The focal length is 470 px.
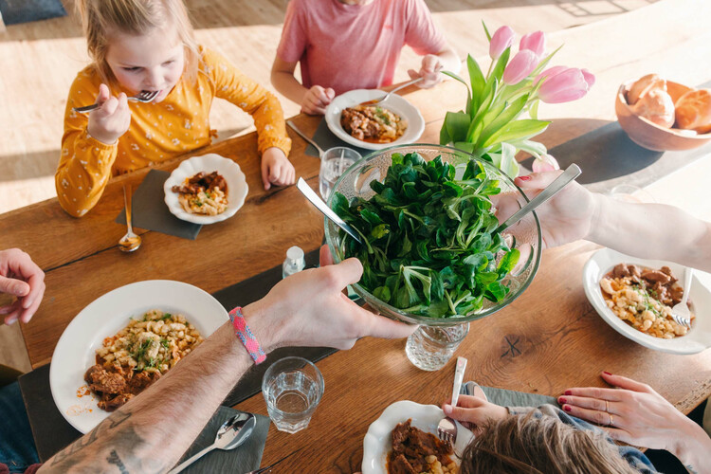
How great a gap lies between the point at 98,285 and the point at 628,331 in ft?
4.00

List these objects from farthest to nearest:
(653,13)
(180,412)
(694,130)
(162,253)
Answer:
(653,13), (694,130), (162,253), (180,412)

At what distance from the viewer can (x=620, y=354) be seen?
109 cm

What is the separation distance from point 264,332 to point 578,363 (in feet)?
2.36

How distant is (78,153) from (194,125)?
1.46ft

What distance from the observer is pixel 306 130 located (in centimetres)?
155

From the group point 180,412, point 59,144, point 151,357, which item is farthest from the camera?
point 59,144

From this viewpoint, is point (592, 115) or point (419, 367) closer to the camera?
point (419, 367)

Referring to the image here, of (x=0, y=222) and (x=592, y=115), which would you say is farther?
(x=592, y=115)

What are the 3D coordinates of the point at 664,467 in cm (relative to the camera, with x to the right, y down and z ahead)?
(82, 61, 125)

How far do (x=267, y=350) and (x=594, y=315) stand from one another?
2.68ft

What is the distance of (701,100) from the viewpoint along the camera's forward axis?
149 cm

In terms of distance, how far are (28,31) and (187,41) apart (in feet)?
9.98

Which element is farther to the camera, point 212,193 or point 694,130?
point 694,130

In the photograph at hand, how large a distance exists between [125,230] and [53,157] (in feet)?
6.22

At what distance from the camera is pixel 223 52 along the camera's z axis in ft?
11.3

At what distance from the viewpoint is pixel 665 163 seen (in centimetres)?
155

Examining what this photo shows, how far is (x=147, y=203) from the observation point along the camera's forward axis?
1.25 metres

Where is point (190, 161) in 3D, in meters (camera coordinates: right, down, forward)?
(-0.46, -0.21, 1.32)

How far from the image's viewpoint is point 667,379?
41.7 inches

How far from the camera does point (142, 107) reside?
1506 millimetres

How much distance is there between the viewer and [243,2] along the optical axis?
13.3 ft

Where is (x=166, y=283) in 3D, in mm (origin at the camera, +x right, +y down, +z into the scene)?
(-425, 106, 1060)
